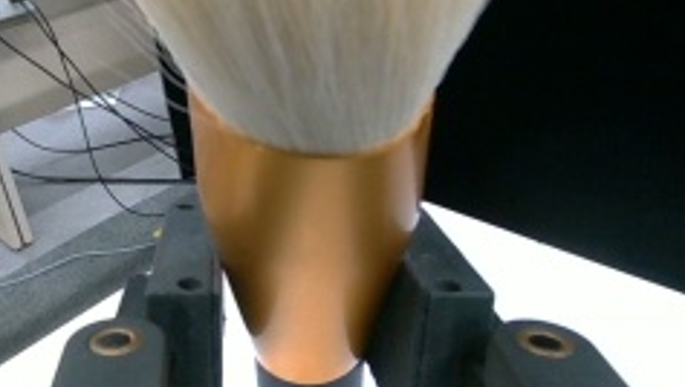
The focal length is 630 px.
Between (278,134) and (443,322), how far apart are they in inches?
1.25

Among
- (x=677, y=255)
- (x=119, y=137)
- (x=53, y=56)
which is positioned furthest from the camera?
(x=119, y=137)

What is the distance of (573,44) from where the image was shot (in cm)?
83.5

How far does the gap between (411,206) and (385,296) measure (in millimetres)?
15

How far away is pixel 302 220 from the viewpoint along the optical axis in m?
0.074

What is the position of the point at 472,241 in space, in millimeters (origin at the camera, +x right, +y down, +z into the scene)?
(92, 35, 475)

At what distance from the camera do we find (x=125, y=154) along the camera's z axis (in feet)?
6.476

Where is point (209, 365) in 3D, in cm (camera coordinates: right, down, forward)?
(-1.7, 2.2, 7.8)

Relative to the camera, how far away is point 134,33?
1596 mm

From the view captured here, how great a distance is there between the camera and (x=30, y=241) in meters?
1.583

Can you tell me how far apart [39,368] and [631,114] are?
0.727 m

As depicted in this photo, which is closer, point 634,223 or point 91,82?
point 634,223

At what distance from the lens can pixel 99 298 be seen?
1.423 m

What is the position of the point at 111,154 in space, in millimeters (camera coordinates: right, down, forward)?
(-759, -129, 1974)

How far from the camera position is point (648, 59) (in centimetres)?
78.8

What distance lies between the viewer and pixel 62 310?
1380mm

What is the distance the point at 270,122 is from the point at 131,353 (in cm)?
2.9

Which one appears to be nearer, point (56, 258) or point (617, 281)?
point (617, 281)

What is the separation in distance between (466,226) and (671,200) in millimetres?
456

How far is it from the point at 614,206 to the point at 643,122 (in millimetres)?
118

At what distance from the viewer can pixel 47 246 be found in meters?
1.563

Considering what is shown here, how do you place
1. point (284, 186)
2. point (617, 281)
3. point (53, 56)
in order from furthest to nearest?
point (53, 56)
point (617, 281)
point (284, 186)

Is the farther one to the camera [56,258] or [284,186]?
[56,258]
